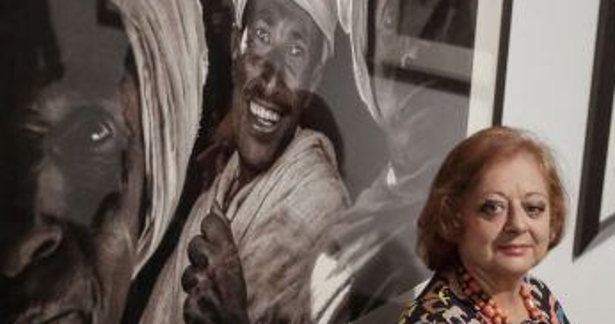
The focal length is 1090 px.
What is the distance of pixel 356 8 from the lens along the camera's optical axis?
5.19 feet

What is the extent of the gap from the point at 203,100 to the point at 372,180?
1.53ft

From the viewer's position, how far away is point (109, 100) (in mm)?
1166

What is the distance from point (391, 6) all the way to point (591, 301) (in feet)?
4.40

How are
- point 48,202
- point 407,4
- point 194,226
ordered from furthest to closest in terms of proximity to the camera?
point 407,4 → point 194,226 → point 48,202

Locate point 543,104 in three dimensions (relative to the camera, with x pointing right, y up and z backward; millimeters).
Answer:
(495, 123, -2262)

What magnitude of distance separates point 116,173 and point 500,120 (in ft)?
3.41

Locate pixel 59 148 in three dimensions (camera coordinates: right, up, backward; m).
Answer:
(-0.24, 0.01, -1.11)

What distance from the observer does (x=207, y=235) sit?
1361mm

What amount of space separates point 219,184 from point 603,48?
1346 millimetres

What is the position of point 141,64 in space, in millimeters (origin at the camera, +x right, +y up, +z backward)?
(-177, 103, -1202)

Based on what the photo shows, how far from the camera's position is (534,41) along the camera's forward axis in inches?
85.2

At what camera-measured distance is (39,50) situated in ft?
3.52

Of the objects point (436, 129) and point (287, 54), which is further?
point (436, 129)

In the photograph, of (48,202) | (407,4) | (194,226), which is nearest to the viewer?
(48,202)

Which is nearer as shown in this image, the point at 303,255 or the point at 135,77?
the point at 135,77

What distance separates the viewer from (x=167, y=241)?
1296 millimetres

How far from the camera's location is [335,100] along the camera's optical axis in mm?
1570

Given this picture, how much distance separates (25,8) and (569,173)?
1.62 meters

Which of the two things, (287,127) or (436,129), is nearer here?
(287,127)

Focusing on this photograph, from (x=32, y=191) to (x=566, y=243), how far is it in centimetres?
164

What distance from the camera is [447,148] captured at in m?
1.90

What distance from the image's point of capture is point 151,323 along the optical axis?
4.26 ft
